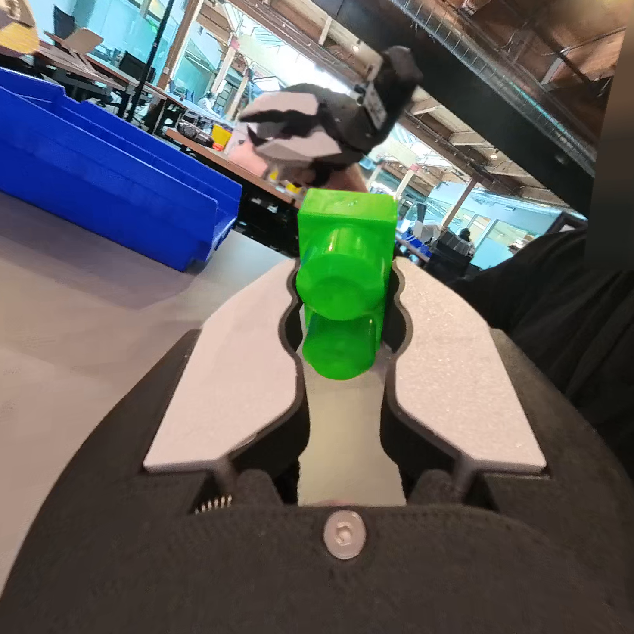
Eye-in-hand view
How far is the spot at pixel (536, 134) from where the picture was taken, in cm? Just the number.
382.5

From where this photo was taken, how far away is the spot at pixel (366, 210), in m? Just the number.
0.107

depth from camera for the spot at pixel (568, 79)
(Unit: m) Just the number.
3.257

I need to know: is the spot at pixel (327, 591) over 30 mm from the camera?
yes

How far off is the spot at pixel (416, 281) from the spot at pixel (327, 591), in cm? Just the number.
8.3

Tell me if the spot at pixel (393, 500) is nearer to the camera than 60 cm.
yes

